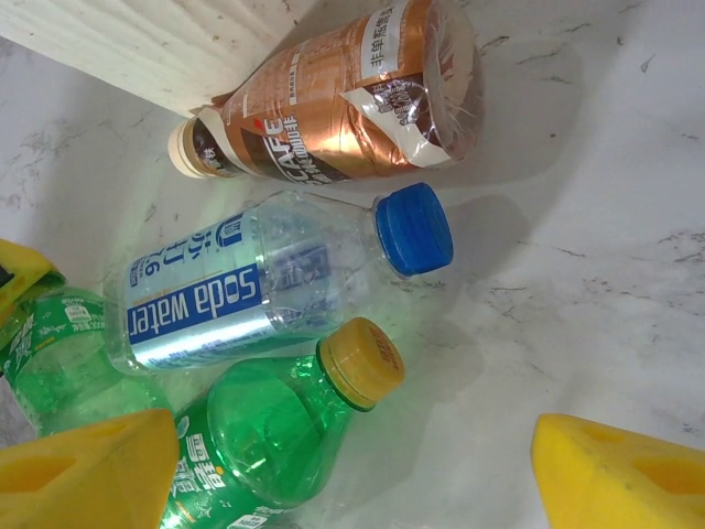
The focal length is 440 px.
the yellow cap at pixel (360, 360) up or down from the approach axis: down
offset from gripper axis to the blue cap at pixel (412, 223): 20 millimetres to the right; 23 millimetres up
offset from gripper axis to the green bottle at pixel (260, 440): 34 millimetres to the left; 48 millimetres down
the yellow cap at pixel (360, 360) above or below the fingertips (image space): above
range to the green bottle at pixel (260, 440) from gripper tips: 74 millimetres
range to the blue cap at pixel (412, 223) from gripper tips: 80 millimetres
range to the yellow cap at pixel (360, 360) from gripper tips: 57 millimetres
